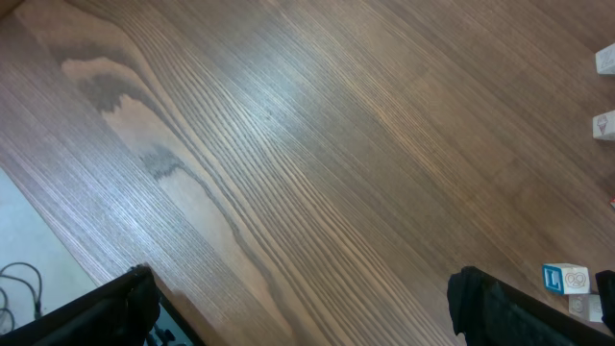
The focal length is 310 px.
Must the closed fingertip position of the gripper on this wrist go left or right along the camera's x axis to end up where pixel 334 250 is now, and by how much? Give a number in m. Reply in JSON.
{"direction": "right", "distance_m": 0.035}

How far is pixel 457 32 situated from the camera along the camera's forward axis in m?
0.433

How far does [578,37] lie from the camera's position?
16.95 inches

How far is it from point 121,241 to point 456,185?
1.451 ft

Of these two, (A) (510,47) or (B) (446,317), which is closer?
(B) (446,317)

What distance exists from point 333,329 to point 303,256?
3.81 inches

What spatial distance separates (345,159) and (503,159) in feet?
0.684

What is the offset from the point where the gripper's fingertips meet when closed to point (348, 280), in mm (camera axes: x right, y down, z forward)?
(51, 100, 297)

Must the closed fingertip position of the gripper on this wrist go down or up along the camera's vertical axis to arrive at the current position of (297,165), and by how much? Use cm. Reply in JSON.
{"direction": "up", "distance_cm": 4.5}

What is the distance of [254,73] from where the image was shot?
0.428 meters

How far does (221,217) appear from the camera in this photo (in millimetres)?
404

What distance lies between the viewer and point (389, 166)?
41.0 cm

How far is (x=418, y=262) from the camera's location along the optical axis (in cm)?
39.4

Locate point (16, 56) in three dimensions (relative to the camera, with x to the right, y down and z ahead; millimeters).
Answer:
(-410, -166, 436)

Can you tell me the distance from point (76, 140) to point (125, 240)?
0.154 m

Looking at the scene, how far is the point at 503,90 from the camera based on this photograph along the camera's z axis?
16.59 inches

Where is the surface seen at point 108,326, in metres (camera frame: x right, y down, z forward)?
(-0.048, 0.037, 0.074)

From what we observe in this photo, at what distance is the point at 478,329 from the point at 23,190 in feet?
1.764

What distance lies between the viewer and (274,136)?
0.416 meters

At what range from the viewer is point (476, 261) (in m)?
0.393

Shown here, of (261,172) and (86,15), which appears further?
(86,15)

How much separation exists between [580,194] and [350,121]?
0.315 metres

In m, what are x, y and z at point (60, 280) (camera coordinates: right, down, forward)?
(-0.319, 0.136, 0.396)

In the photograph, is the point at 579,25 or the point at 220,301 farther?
the point at 579,25

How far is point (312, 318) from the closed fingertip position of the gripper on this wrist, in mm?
327
